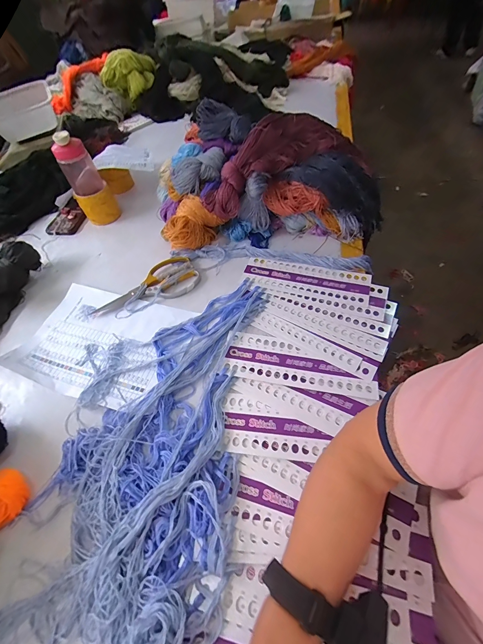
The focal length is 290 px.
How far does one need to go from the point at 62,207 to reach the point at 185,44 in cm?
92.1

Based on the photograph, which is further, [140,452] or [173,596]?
[140,452]

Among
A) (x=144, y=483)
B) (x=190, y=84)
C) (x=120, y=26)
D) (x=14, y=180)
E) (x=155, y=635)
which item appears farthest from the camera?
(x=120, y=26)

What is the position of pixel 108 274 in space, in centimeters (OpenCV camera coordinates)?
(-28.5, -10.1, 62.5)

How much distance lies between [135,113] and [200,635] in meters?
1.497

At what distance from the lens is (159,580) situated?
0.310 meters

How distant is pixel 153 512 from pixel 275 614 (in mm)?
168

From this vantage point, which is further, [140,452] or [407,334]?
[407,334]

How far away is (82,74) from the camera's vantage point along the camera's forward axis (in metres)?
1.128

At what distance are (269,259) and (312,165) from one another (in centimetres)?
20.0

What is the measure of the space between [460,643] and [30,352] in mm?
723

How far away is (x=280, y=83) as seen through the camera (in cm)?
122.9

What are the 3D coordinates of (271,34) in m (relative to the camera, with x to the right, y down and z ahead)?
(0.164, -1.546, 1.565)

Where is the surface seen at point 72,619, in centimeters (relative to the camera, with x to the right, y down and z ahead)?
(-18.0, 31.8, 31.1)

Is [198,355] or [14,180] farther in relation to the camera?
[14,180]

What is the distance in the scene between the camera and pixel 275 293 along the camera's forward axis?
55.3 centimetres

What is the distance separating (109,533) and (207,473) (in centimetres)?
12.6

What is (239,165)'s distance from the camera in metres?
0.552

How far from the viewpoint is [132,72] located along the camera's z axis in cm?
109.2

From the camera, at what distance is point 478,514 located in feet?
0.666

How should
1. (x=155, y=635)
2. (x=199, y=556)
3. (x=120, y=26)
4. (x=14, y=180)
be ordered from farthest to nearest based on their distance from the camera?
1. (x=120, y=26)
2. (x=14, y=180)
3. (x=199, y=556)
4. (x=155, y=635)

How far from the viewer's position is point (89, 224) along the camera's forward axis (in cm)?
75.4

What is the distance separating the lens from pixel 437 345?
3.998ft
